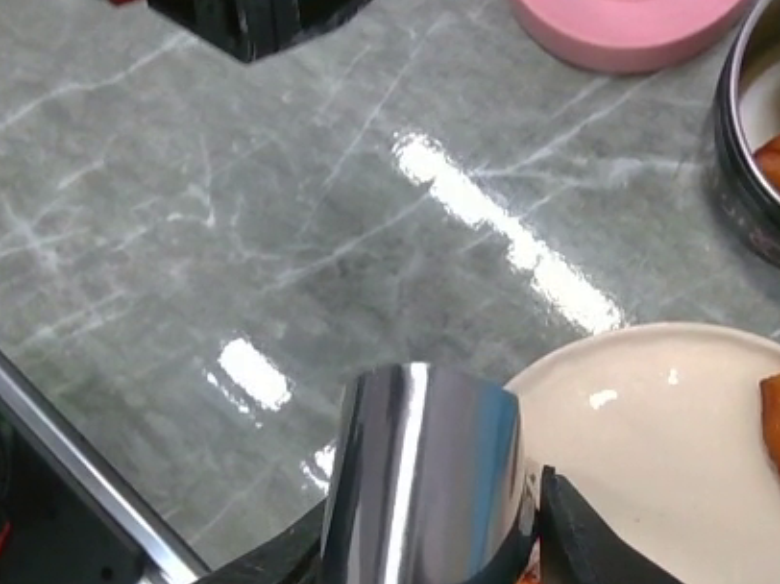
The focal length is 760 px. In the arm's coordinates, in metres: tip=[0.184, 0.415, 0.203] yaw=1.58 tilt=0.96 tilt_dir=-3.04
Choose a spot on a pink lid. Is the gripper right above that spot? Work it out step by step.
Pink lid: at (609, 6)
Where the gripper would land: (457, 490)
Error right in the picture: about 0.035 m
Error up in the picture: about 0.203 m
Picture right, in the arm's axes = (cos(yaw), sin(yaw)) = (cos(1.58), sin(1.58)) = (-0.009, 1.000)
Picture up, in the arm's axes = (-sin(yaw), cos(yaw)) = (-1.000, -0.009)
Move = error right * picture right + error up * picture up = 0.035 * (-0.009, 1.000) + 0.203 * (-1.000, -0.009) = (-0.203, 0.033) m
New position = tip + move = (0.184, 0.415) + (-0.203, 0.033) = (-0.019, 0.448) m
Length of the move = sqrt((-0.203)^2 + 0.033^2) = 0.206 m
Lined up (within 0.02 m)? 0.206 >= 0.02, so no
